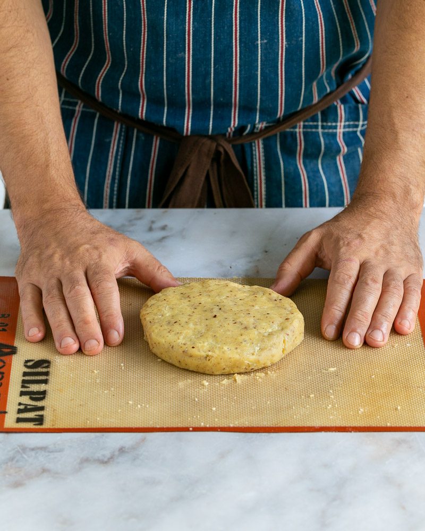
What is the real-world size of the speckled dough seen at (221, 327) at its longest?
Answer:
0.155 m
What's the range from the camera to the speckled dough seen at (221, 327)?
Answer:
0.913 m
